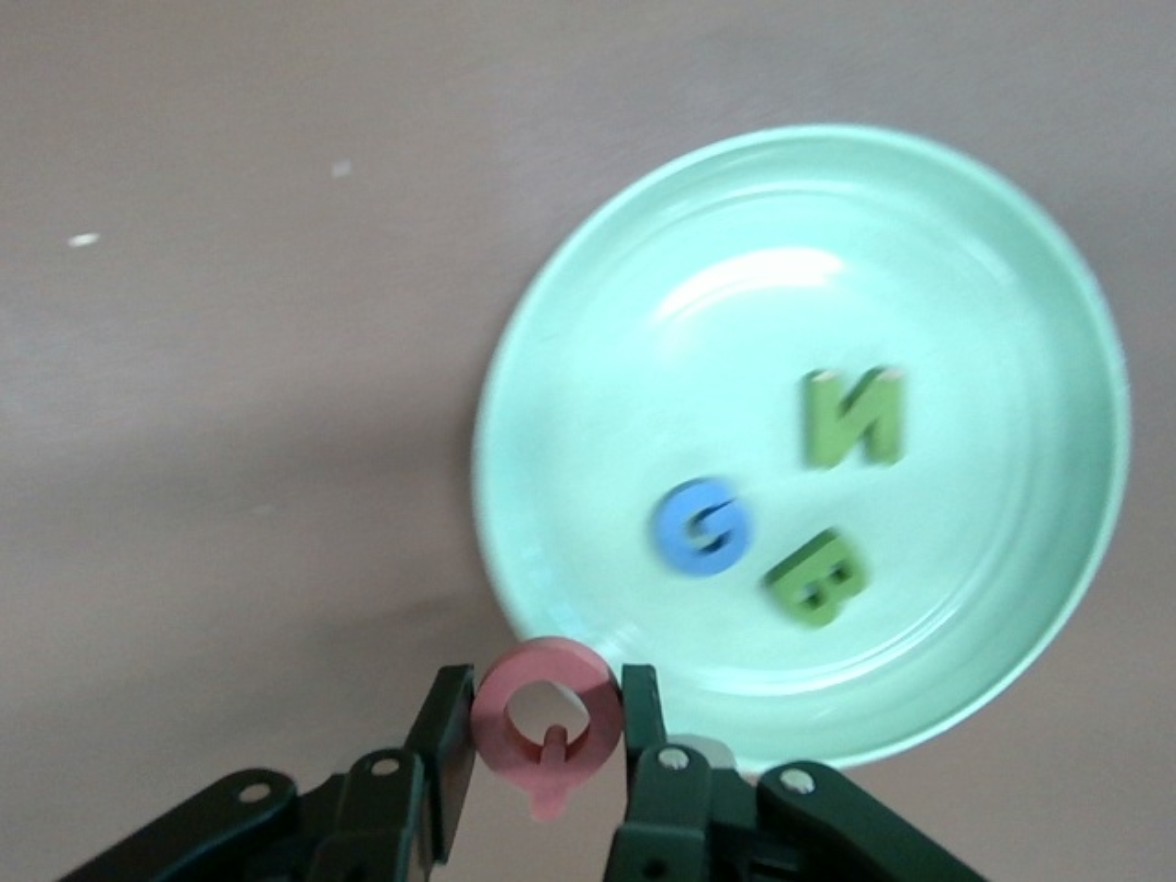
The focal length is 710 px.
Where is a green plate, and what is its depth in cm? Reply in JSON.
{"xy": [827, 322], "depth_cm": 22.6}
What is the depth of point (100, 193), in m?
0.213
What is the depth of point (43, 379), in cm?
22.1
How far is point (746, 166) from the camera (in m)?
0.204
